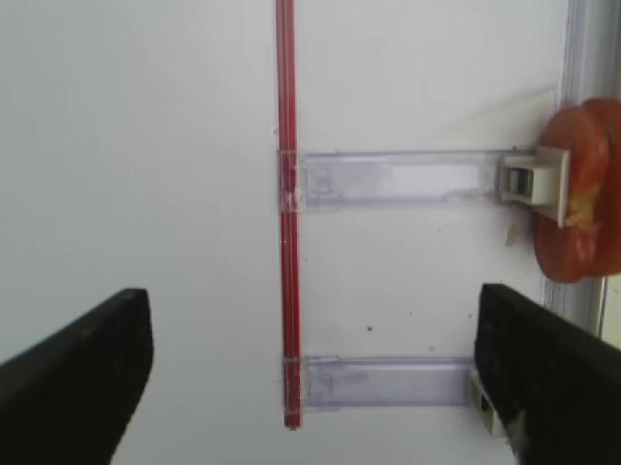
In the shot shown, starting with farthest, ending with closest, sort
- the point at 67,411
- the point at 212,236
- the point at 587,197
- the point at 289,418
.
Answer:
1. the point at 289,418
2. the point at 212,236
3. the point at 587,197
4. the point at 67,411

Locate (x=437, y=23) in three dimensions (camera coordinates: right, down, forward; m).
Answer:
(0.071, -0.107, 0.273)

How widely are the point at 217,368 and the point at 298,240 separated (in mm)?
105

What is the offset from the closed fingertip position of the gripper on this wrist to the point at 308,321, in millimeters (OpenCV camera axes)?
(-3, 45, 192)

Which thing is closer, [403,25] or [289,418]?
[403,25]

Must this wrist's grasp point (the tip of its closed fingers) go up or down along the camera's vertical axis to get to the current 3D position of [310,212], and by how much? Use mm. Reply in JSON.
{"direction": "up", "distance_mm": 27}

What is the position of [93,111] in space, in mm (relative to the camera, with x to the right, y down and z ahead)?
(-131, -59, 287)

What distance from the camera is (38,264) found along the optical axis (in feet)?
1.01

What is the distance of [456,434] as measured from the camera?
327 millimetres

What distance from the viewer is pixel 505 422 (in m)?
0.09

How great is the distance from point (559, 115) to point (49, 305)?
1.075ft

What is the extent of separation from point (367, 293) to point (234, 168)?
4.59 inches

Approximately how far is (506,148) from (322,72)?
11.9cm

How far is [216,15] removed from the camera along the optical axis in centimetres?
27.4

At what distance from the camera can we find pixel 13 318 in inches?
12.48

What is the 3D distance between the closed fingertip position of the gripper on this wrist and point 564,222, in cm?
17.4

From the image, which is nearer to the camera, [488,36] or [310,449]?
[488,36]

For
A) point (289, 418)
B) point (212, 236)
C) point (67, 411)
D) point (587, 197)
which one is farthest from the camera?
point (289, 418)

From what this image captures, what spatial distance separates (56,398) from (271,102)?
9.11 inches

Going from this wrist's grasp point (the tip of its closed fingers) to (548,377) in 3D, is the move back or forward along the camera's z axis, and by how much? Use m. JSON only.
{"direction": "back", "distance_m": 0.042}

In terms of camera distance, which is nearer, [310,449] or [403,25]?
[403,25]

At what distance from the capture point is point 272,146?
28.9cm

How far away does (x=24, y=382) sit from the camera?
7.4 cm

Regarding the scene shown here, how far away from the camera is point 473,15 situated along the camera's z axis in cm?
27.2

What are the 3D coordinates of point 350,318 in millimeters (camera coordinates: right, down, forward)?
(26, 71, 311)

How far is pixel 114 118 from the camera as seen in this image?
0.944 feet

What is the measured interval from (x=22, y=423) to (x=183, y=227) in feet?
0.79
